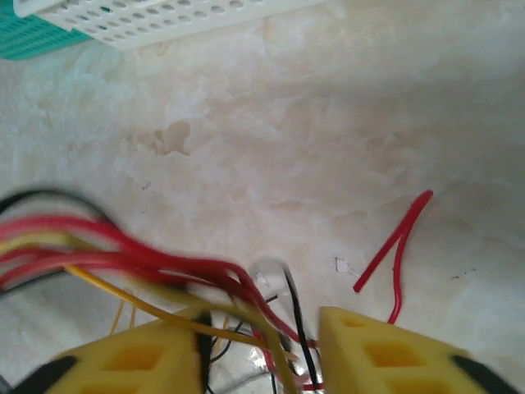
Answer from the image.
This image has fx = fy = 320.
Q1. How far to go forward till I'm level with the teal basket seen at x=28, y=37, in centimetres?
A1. Approx. 27.9cm.

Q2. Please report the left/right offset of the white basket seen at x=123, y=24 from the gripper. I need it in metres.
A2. Roughly 0.103m left for the white basket seen at x=123, y=24.

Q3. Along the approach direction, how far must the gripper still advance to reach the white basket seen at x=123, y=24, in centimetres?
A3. 20.2cm more.

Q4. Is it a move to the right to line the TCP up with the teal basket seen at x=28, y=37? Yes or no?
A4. No

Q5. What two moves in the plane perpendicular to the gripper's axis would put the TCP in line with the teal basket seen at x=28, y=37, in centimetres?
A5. In the end effector's frame, pointing the fingers straight at the teal basket seen at x=28, y=37 calls for a shift of 22.6cm left and 8.0cm up.

